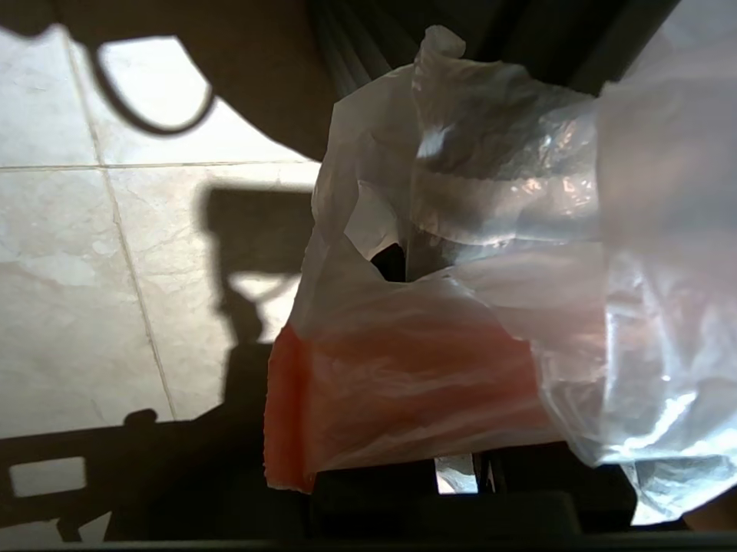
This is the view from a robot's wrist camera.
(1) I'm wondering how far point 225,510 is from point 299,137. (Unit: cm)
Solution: 40.3 centimeters
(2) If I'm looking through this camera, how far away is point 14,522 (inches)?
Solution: 23.9 inches
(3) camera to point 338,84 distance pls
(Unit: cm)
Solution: 34.5 centimeters
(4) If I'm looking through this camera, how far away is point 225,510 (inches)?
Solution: 21.1 inches
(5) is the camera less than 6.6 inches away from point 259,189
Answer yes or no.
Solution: no
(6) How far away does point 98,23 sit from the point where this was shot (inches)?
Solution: 11.5 inches
